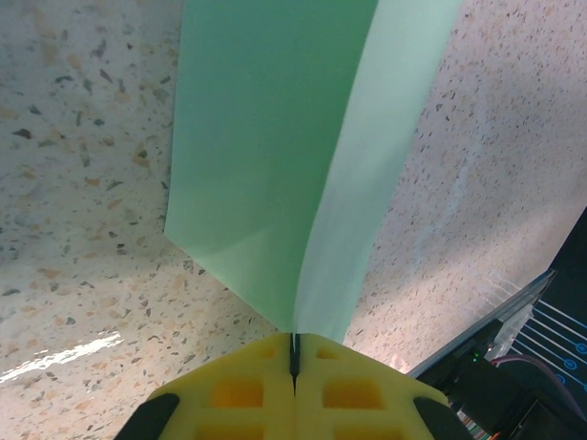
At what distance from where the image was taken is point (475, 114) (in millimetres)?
180

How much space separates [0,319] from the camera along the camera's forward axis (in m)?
0.083

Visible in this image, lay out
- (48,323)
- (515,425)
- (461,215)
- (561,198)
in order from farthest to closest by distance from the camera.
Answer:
(561,198) > (515,425) > (461,215) > (48,323)

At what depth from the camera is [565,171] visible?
34.6 centimetres

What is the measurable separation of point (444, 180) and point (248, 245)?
0.472 ft

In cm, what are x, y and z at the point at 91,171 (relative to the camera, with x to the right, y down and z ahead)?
(-4.4, -1.1, 8.1)

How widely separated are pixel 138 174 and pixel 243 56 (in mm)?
38

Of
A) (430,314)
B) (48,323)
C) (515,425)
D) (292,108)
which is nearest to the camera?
(292,108)

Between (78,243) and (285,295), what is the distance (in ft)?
0.166

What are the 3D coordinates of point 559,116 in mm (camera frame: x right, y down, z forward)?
(190, -74, 263)

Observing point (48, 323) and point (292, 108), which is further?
point (48, 323)

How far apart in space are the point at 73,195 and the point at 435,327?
1.006 ft

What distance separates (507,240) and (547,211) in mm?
85

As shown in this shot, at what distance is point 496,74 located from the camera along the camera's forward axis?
175 mm

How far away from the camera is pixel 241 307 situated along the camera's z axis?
0.451ft

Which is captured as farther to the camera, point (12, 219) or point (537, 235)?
point (537, 235)

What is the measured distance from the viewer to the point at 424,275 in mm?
241

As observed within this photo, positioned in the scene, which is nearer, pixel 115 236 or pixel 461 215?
pixel 115 236

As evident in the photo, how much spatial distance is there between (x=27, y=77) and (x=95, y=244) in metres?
0.039

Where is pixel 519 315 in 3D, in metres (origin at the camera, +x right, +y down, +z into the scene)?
(0.354, 0.149, 0.581)

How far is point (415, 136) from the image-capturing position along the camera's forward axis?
156 mm

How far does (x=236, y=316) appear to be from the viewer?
0.451 ft

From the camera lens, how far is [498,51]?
0.545ft
